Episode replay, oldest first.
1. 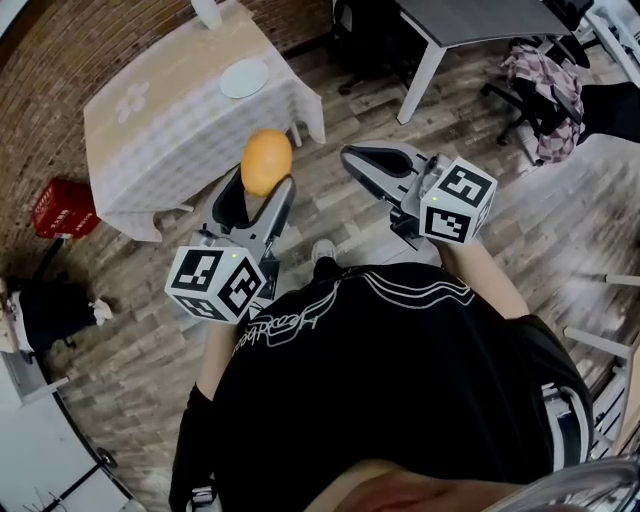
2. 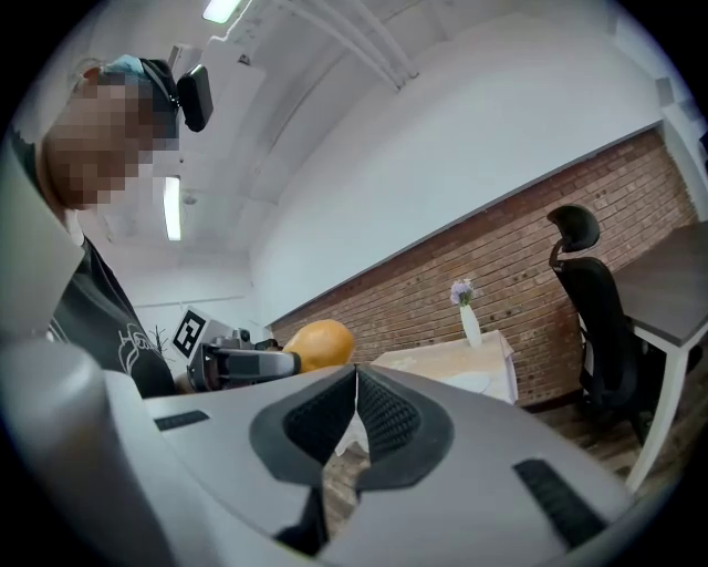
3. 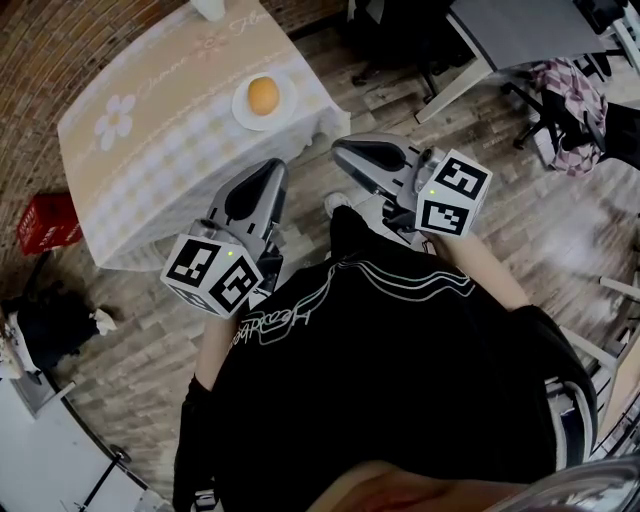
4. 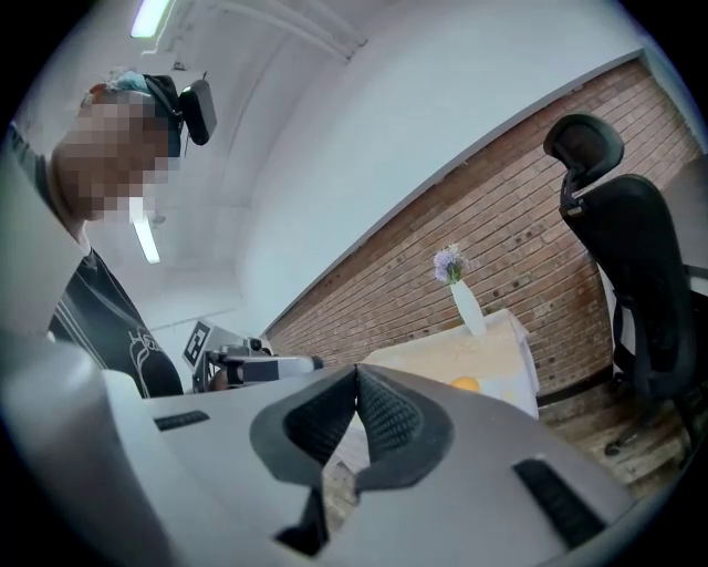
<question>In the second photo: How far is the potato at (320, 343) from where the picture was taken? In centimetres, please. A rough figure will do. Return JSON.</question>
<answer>{"result_cm": 18}</answer>
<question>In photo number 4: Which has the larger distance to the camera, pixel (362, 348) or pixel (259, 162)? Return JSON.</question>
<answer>{"result": "pixel (259, 162)"}</answer>
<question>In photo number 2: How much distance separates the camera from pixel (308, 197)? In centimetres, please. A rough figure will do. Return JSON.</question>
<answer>{"result_cm": 185}</answer>
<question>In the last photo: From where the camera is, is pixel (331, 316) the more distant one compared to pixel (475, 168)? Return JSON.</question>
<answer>{"result": true}</answer>
